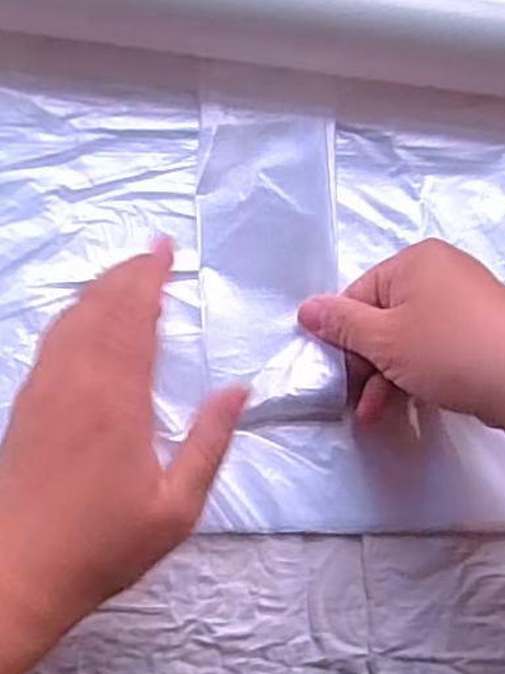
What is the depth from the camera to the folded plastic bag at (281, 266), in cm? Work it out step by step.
Edges: (261, 111), (277, 424)
Physical span across the line of sight ≈ 14.1 cm
Apparent span = √((277 - 261)² + (424 - 111)²) = 313 px
Focal length ≈ 750 px
Depth = focal length × physical span / apparent span = 750 × 14.1 / 313 = 33.8 cm
